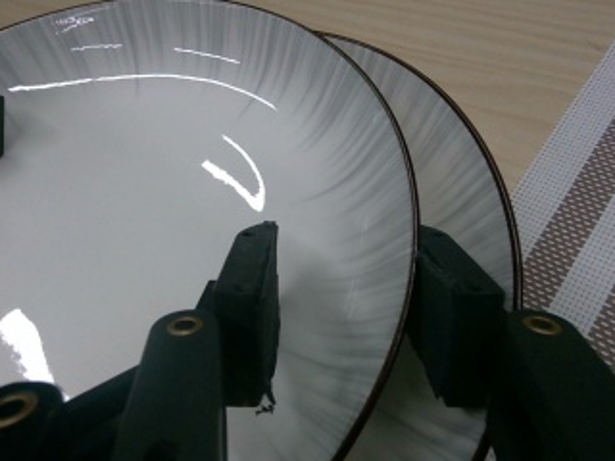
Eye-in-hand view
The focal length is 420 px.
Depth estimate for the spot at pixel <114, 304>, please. 122 mm.
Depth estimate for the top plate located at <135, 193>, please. 148 mm.
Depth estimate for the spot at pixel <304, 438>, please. 87 mm.
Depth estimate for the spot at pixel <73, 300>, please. 125 mm.
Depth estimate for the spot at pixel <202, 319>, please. 68 mm.
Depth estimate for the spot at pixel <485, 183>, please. 91 mm.
